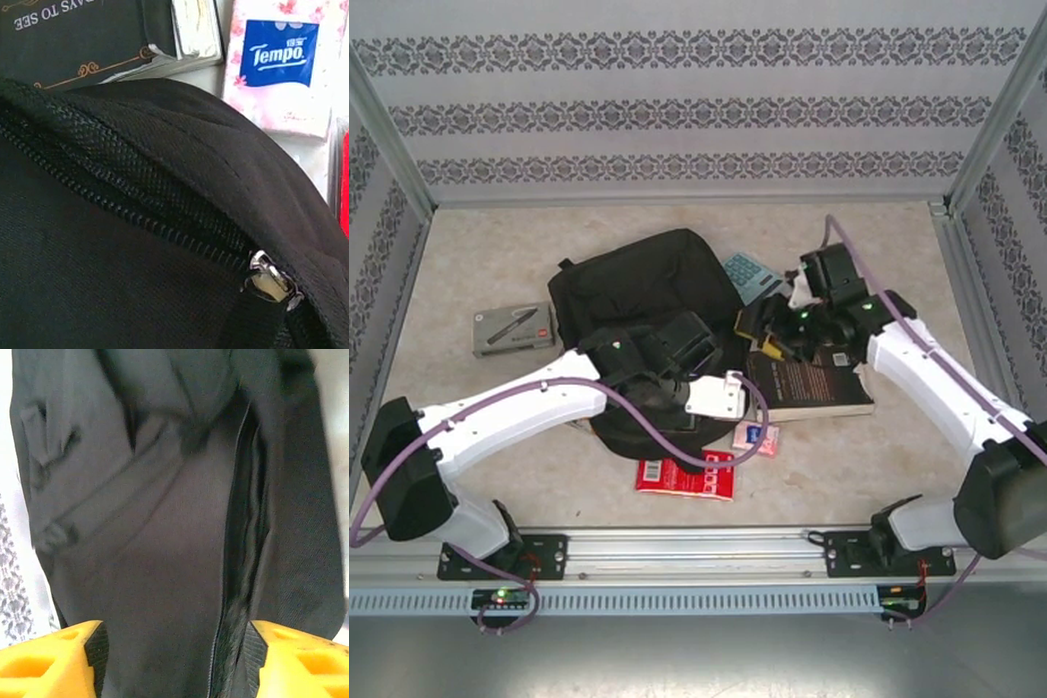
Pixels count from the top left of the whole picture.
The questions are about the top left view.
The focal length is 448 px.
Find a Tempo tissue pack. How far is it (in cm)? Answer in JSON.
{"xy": [289, 47], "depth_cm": 19.5}
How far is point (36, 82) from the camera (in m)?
0.25
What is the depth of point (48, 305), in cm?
18.1
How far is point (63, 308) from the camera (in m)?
0.18
